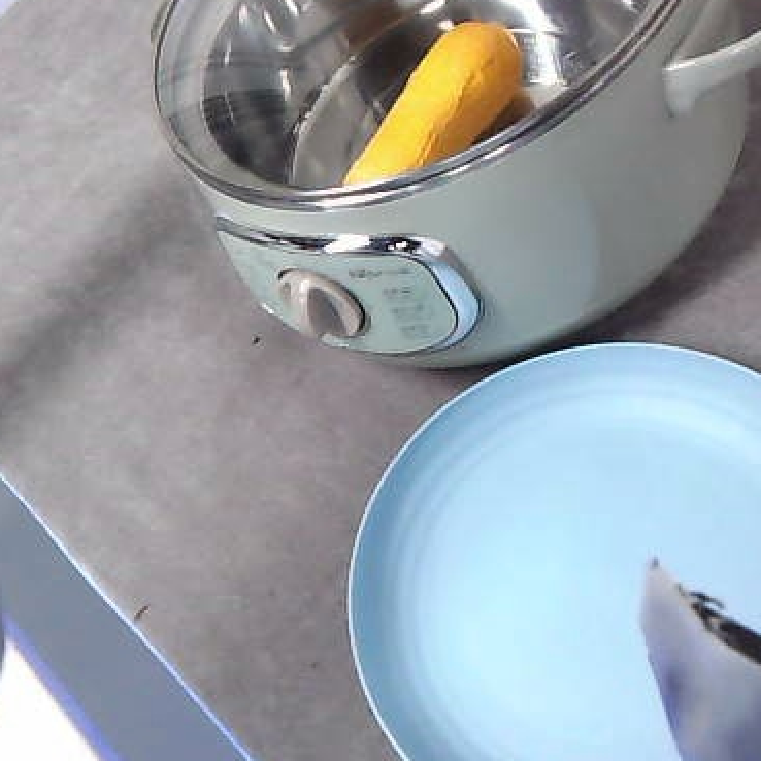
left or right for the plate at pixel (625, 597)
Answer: Right.
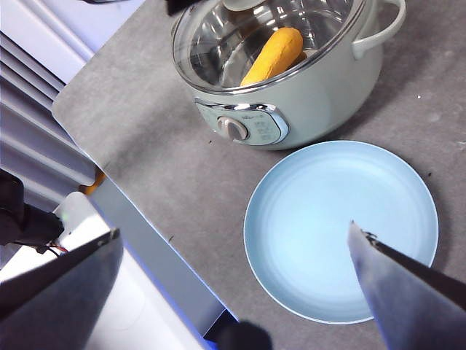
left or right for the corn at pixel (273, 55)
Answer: Right.
